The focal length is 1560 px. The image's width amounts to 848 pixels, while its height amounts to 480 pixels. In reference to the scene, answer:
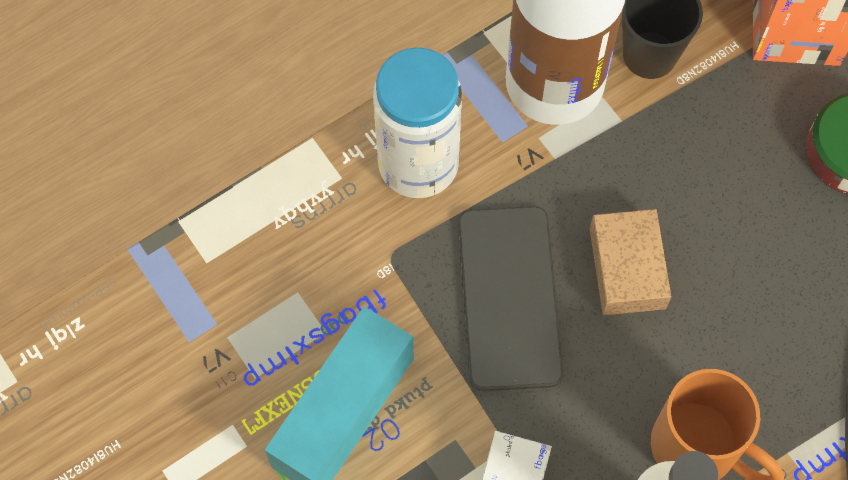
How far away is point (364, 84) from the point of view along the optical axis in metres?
2.106

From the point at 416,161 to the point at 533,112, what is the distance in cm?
14.5

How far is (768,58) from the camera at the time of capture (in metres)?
1.382

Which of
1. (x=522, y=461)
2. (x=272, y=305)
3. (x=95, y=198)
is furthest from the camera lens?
(x=95, y=198)

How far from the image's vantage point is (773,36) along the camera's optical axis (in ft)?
4.412

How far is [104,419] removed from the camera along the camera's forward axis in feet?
4.171

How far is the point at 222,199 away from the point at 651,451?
42.0cm

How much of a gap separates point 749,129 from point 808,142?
0.052 metres

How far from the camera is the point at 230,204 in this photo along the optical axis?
1.340 meters

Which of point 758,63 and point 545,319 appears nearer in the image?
point 545,319

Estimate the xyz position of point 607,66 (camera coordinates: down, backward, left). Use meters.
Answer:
(-0.146, -1.312, -0.154)

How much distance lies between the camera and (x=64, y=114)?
2091 millimetres

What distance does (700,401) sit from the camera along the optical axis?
49.68 inches

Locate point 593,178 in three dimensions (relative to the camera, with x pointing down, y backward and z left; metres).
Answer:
(-0.053, -1.346, -0.146)

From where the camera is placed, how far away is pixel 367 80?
2108 millimetres

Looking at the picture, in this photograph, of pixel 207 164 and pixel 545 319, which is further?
pixel 207 164

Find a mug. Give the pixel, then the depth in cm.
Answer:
(713,424), 126.3 cm

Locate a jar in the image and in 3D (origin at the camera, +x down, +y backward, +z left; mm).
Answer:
[417, 122], at (-90, -1202, 5)

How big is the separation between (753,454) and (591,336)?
0.592ft
